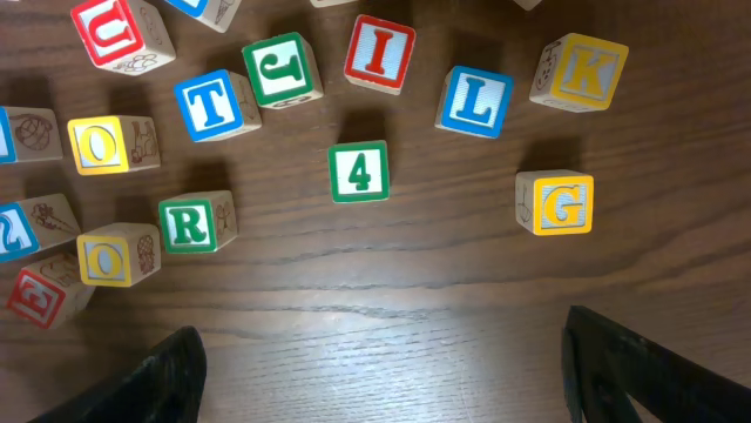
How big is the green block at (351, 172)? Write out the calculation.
Physical size ≈ 3.0 cm
Opposite edges: (329, 174), (388, 169)
Size in the image = √((388 − 329)² + (174 − 169)²) = 59 px
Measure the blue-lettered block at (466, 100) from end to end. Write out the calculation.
Physical size ≈ 3.2 cm
Opposite edges: (442, 95), (506, 109)
Size in the image = √((506 − 442)² + (109 − 95)²) = 66 px
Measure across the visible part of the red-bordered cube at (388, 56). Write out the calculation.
Physical size ≈ 3.0 cm
Opposite edges: (350, 47), (409, 62)
Size in the image = √((409 − 350)² + (62 − 47)²) = 61 px
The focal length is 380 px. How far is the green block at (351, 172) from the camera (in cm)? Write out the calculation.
Distance = focal length × physical size / size in the image = 380 × 3.0 / 59 = 19.3 cm
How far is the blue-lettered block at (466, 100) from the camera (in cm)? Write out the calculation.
Distance = focal length × physical size / size in the image = 380 × 3.2 / 66 = 18.4 cm
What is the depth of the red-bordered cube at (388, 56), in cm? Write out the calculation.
Distance = focal length × physical size / size in the image = 380 × 3.0 / 61 = 18.7 cm
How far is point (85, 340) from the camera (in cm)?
26.0
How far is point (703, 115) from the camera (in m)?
0.211
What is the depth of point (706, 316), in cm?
23.4
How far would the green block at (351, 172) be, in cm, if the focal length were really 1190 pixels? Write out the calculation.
Distance = focal length × physical size / size in the image = 1190 × 3.0 / 59 = 60.5 cm
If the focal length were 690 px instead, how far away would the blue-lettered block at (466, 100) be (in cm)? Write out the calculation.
Distance = focal length × physical size / size in the image = 690 × 3.2 / 66 = 33.5 cm
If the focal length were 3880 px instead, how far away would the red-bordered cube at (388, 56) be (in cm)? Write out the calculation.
Distance = focal length × physical size / size in the image = 3880 × 3.0 / 61 = 190.8 cm
